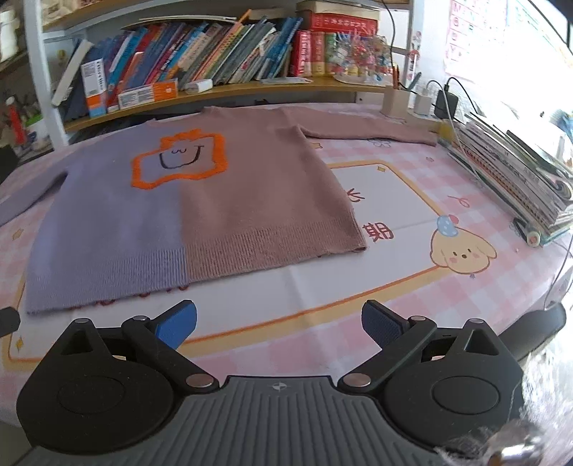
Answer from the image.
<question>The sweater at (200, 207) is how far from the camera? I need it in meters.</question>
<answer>approximately 0.267 m</answer>
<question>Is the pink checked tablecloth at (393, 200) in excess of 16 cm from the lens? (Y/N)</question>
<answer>Y</answer>
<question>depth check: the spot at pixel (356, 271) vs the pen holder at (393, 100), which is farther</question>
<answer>the pen holder at (393, 100)</answer>
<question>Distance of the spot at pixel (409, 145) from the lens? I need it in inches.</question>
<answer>approximately 16.7 in</answer>
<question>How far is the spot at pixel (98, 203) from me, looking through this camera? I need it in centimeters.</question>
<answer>approximately 28.0 cm</answer>
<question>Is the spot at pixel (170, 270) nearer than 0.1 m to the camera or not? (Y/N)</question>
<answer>N</answer>
